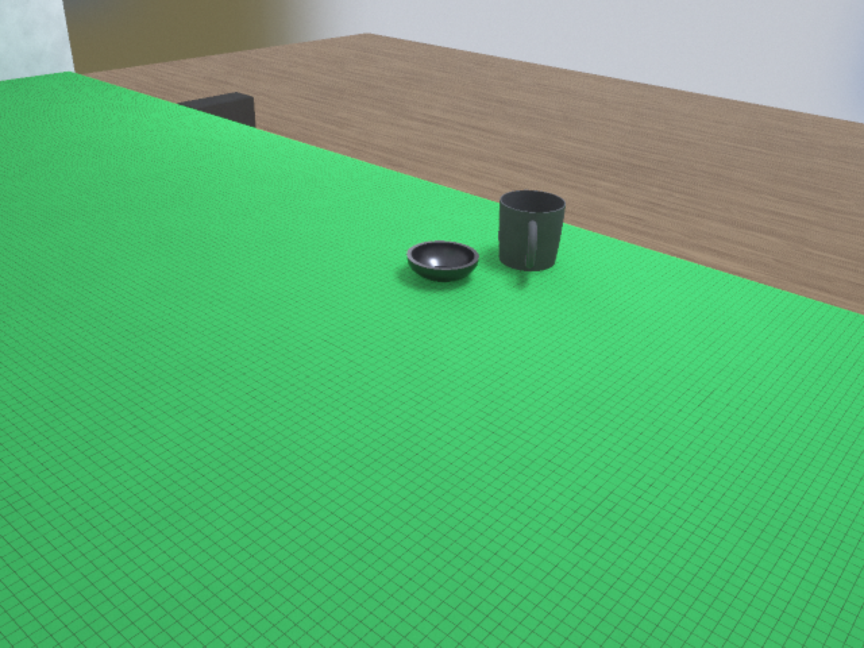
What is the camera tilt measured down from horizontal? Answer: 29 deg
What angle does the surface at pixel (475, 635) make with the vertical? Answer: 90 deg
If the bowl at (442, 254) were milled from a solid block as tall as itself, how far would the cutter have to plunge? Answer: 23 mm
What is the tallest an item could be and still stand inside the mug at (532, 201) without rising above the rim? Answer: 69 mm
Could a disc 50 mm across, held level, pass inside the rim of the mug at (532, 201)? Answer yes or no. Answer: yes
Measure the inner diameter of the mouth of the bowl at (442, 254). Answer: 73 mm
